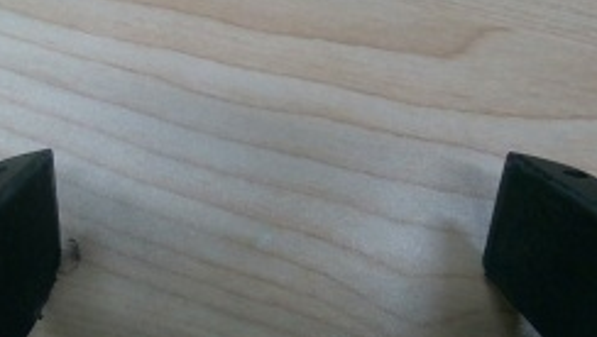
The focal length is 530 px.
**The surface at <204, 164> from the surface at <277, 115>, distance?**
The distance of the surface at <204, 164> from the surface at <277, 115> is about 2.1 cm.

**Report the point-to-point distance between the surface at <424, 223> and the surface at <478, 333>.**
distance from the surface at <424, 223> to the surface at <478, 333> is roughly 2.3 cm

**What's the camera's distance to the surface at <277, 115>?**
In camera coordinates, the surface at <277, 115> has a depth of 12.2 cm.

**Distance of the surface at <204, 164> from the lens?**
Measured from the camera, the surface at <204, 164> is 11.5 cm away.

